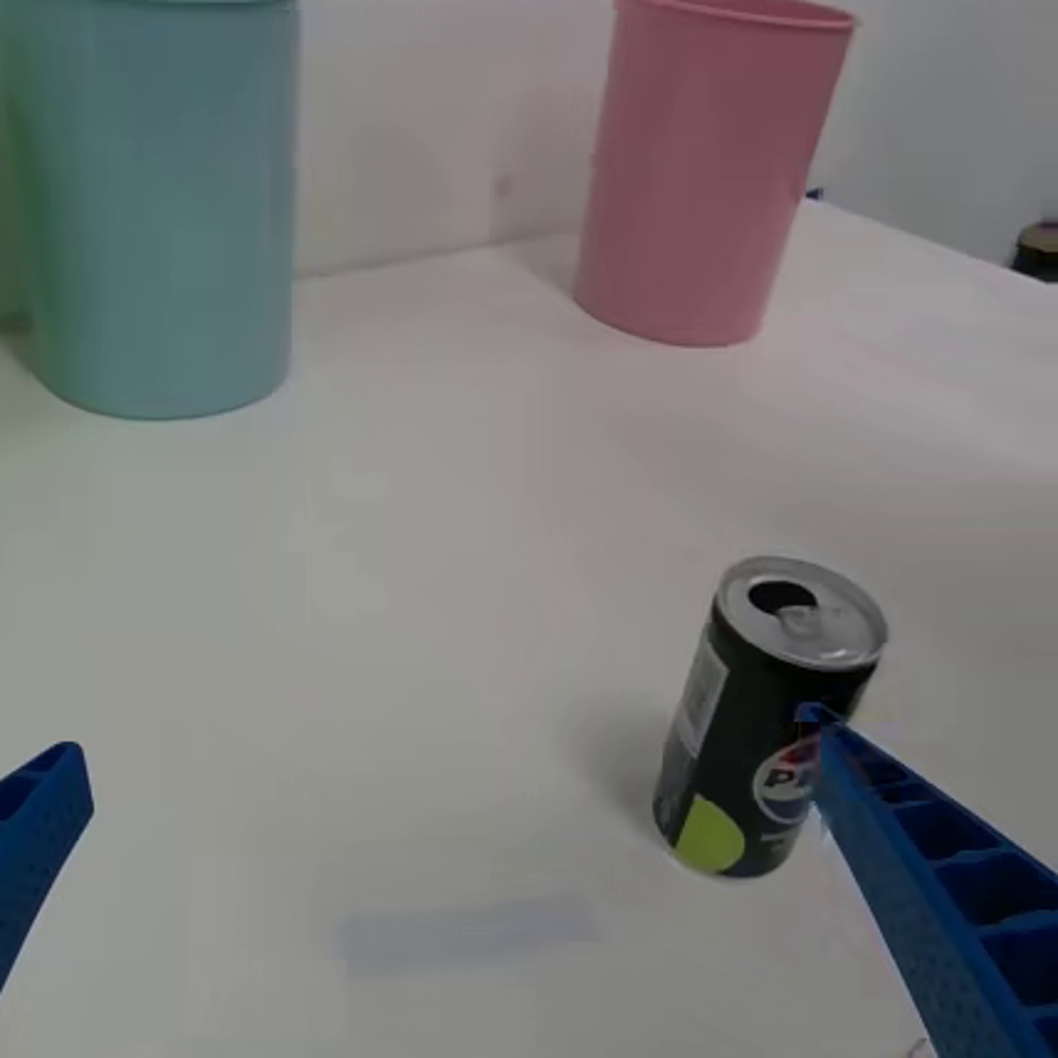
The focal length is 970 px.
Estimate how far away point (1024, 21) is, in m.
1.202
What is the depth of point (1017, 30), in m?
1.200
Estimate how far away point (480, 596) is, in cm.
45.3
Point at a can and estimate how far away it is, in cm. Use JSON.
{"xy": [737, 772], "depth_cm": 30.8}
